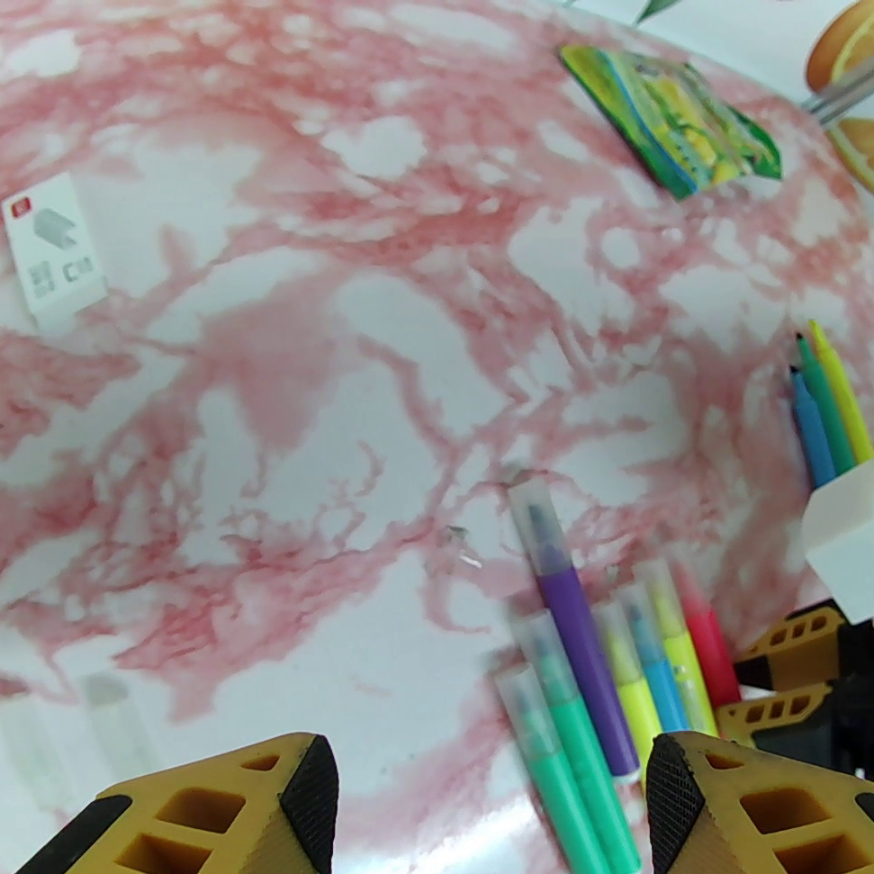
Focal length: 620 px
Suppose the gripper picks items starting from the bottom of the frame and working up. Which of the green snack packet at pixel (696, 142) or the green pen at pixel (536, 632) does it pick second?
the green snack packet
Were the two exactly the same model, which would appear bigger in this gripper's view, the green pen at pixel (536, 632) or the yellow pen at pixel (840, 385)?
the green pen
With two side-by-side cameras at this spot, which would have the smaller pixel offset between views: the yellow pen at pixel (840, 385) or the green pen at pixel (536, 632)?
the yellow pen
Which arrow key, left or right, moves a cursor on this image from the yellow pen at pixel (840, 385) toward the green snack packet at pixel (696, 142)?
left
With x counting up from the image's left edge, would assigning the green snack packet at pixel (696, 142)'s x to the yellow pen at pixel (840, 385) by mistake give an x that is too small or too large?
too small
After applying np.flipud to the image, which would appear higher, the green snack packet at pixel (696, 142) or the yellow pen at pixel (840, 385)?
the yellow pen
